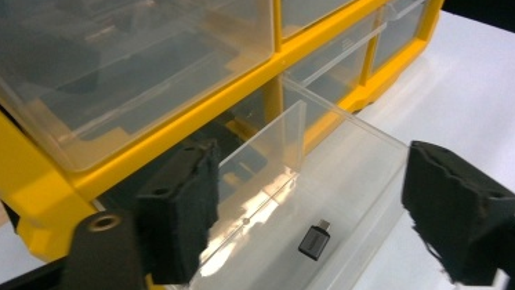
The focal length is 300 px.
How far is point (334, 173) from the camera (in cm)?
26.1
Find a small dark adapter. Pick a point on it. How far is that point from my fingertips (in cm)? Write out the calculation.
Where the fingertips would meet: pixel (309, 170), depth ≈ 11.4 cm
Small dark adapter: pixel (312, 242), depth ≈ 19.1 cm
Ahead = object depth - fingertip depth = 19.1 - 11.4 = 7.7 cm
Right of the fingertips ≈ 0.8 cm
Down from the fingertips ≈ 5.1 cm
Distance = √(ahead² + right² + down²) = √(7.7² + 0.8² + 5.1²) = 9.3 cm
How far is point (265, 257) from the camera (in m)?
0.21
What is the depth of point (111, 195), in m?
0.13
